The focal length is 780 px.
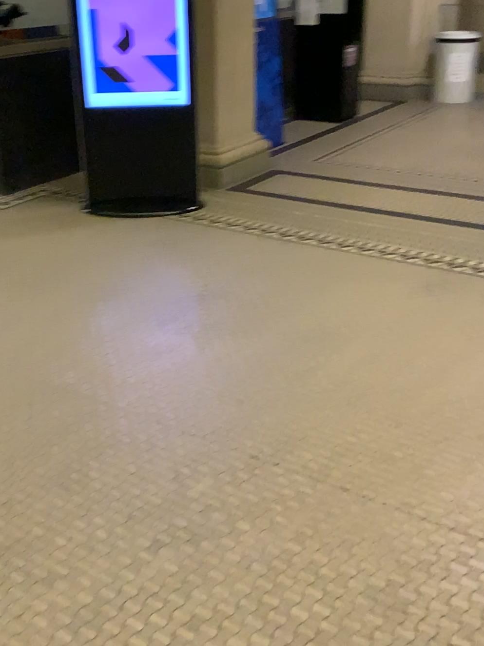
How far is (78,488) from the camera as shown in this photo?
2.37 metres

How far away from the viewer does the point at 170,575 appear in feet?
6.67

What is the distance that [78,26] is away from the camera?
15.0ft

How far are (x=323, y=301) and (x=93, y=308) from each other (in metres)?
1.07

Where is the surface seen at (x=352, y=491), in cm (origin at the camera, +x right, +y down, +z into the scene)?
(33, 50, 236)

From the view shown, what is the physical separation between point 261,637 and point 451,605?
480mm

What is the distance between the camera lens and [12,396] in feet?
9.37

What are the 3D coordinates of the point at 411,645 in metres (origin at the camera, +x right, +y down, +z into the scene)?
(0.39, 0.74, 1.85)

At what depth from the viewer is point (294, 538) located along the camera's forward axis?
2.17 m

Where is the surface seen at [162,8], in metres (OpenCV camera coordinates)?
(-0.47, -1.88, 4.52)

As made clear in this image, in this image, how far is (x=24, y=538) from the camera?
216 cm

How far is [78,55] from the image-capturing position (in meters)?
4.65

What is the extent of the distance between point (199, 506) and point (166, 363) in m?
0.89

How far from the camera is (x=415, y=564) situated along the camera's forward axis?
2.09m

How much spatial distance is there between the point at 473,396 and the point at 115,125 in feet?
9.32

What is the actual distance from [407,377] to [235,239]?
5.71 ft

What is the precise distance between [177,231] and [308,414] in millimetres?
2100

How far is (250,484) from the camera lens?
239cm
